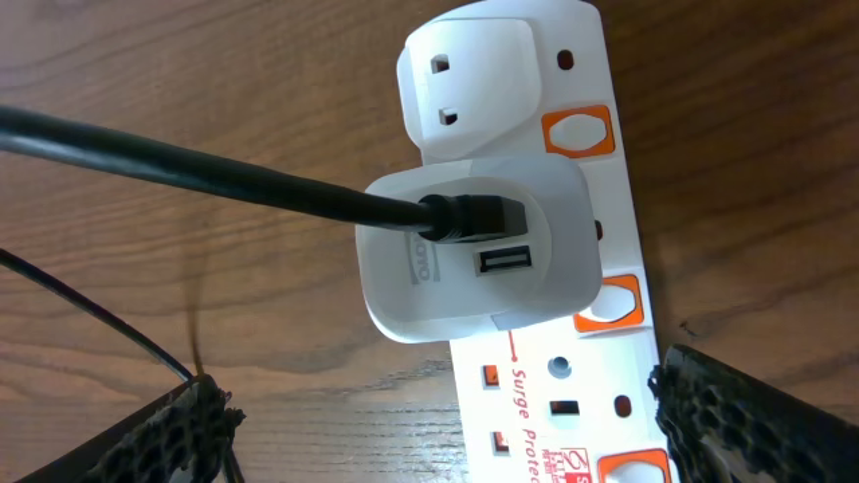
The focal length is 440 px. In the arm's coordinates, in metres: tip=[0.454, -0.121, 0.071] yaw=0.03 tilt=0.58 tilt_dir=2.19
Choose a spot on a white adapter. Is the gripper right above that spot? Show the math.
White adapter: pixel (448, 290)
Going straight down, the gripper lands at: (480, 350)
Error right in the image: about -0.001 m
Error up in the image: about 0.022 m
Image right, in the arm's axes = (cos(yaw), sin(yaw)) = (cos(0.03), sin(0.03)) = (1.000, 0.030)
Image up, in the arm's axes = (-sin(yaw), cos(yaw)) = (-0.030, 1.000)
Move = error right * image right + error up * image up = -0.001 * (1.000, 0.030) + 0.022 * (-0.030, 1.000) = (-0.002, 0.022) m
Target = tip + move = (0.454, -0.121) + (-0.002, 0.022) = (0.452, -0.099) m
Length of the move = sqrt((-0.002)^2 + 0.022^2) = 0.022 m
Lined up (within 0.02 m)? 0.022 >= 0.02, so no
